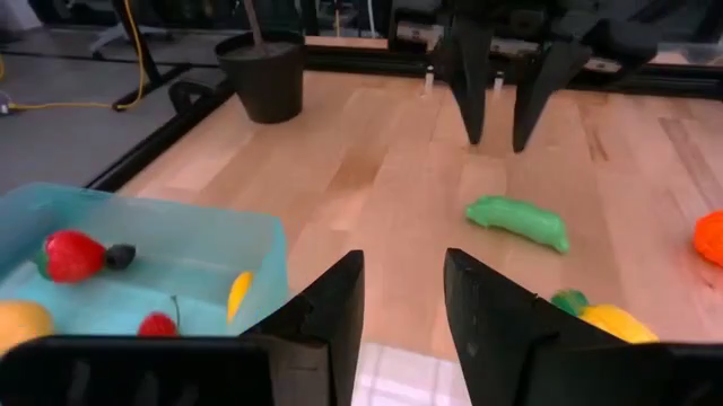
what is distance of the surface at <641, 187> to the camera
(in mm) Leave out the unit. 384
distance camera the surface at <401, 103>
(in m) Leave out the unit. 0.553
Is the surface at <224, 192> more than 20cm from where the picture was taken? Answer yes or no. Yes.
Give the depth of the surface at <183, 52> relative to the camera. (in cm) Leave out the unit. 330.2
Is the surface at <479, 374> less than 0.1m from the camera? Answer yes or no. Yes.
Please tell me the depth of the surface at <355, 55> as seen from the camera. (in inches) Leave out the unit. 26.2
